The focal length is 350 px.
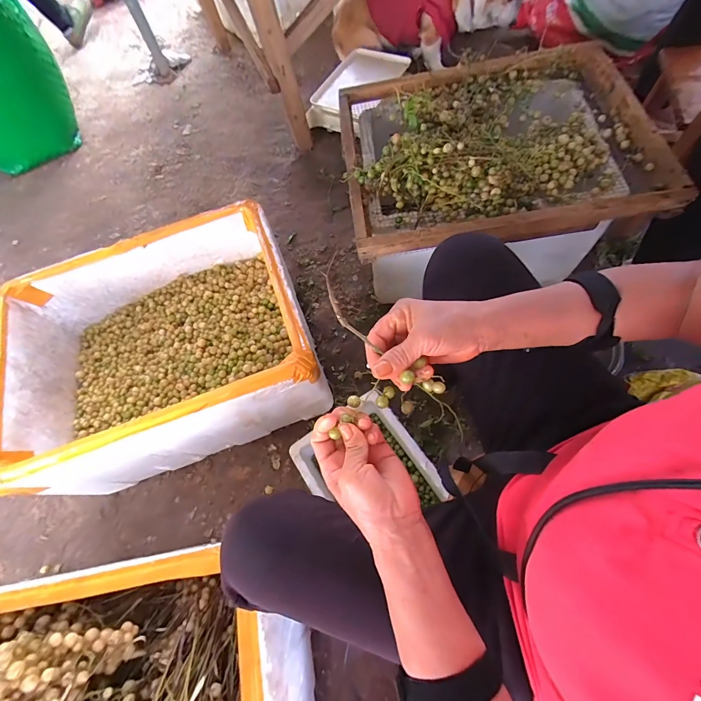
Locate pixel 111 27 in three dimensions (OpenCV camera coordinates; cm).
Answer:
(-108.7, -146.5, 157.7)

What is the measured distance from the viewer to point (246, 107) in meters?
1.344

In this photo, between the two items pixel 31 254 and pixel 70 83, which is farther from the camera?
pixel 70 83

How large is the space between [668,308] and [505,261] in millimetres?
221

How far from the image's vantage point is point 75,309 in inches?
31.99

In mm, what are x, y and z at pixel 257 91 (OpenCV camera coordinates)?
(-365, -1015, 1364)

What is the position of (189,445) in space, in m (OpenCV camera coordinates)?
(-0.324, 0.191, 0.694)

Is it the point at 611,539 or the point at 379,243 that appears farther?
the point at 379,243

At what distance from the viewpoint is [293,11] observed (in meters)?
1.346

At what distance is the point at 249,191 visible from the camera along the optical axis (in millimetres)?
1156

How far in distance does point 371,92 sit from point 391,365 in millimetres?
774

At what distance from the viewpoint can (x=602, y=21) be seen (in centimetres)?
107.6

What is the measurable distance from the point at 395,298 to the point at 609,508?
71.9cm

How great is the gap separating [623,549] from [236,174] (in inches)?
53.41

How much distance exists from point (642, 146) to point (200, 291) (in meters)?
0.946

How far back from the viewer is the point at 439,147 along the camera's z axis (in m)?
0.642

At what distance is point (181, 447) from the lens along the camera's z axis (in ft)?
2.250

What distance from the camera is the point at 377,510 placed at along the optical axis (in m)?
0.276

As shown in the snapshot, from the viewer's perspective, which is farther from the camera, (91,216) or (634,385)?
(91,216)

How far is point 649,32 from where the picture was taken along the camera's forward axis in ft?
3.424

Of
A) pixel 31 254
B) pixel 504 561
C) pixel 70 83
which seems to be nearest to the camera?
pixel 504 561

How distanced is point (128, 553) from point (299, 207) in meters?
1.019

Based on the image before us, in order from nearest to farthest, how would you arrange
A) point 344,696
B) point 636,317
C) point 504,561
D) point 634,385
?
point 636,317 → point 504,561 → point 344,696 → point 634,385
